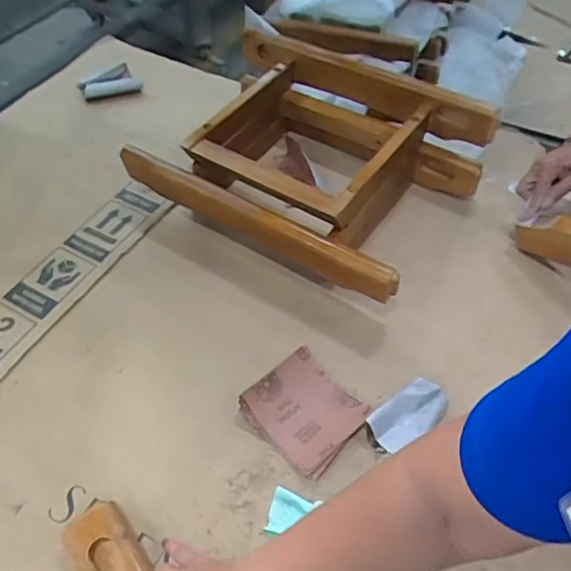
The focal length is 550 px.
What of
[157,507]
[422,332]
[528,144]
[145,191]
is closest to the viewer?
[157,507]

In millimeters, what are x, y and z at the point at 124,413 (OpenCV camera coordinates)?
(-212, 169, 724)

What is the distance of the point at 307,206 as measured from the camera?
2.549ft

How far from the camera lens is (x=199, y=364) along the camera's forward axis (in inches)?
30.37

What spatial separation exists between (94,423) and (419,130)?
2.122 ft

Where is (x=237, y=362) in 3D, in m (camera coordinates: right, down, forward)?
(-0.067, 0.108, 0.772)

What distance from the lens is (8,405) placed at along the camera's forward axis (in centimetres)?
73.6

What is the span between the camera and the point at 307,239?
2.481 ft

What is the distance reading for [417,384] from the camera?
712 mm

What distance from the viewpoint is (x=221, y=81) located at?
3.696 ft

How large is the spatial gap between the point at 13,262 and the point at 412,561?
31.06 inches

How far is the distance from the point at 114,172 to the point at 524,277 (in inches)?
29.16

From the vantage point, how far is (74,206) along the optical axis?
986mm

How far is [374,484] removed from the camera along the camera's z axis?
1.284ft

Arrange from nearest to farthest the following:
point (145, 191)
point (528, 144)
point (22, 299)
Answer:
point (22, 299), point (145, 191), point (528, 144)

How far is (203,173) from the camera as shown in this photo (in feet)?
2.959

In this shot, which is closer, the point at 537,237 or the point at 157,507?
the point at 157,507

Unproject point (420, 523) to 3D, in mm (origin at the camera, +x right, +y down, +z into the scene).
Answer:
(92, 162, 374)

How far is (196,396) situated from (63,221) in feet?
1.434

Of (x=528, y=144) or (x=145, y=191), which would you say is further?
(x=528, y=144)

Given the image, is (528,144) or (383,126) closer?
(383,126)

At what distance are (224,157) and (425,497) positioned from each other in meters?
0.603

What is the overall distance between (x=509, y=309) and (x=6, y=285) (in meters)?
0.782
